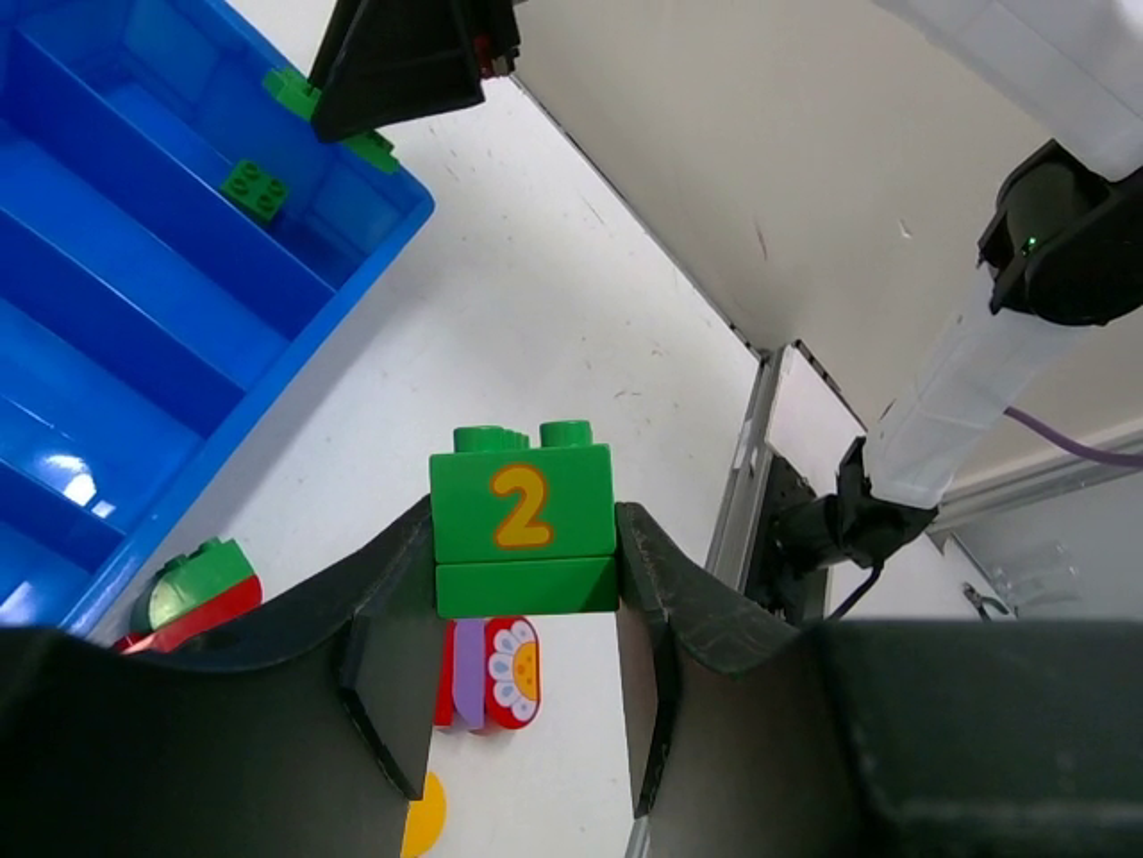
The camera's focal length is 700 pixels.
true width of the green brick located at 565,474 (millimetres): 32
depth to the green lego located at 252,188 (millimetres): 412
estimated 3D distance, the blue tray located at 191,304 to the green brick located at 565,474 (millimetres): 335
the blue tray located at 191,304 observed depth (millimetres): 378
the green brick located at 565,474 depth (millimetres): 121
